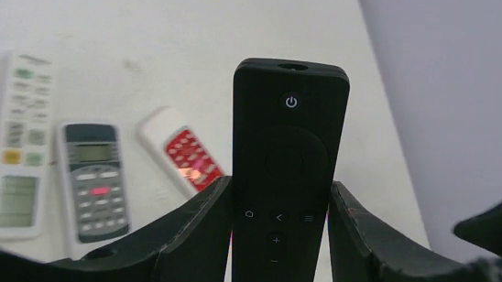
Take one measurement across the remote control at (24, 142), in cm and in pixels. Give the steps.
Physical size ≈ 14.7 cm
Opposite edges: (21, 238), (28, 55)
Apparent size = √((28 - 21)² + (238 - 55)²) = 183 px
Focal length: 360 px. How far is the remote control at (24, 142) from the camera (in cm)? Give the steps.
Depth = focal length × physical size / apparent size = 360 × 14.7 / 183 = 28.9 cm
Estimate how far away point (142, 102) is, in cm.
37.9
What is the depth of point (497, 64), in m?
0.73
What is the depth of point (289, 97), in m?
0.13
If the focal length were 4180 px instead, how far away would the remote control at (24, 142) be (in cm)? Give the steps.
Depth = focal length × physical size / apparent size = 4180 × 14.7 / 183 = 335.8 cm
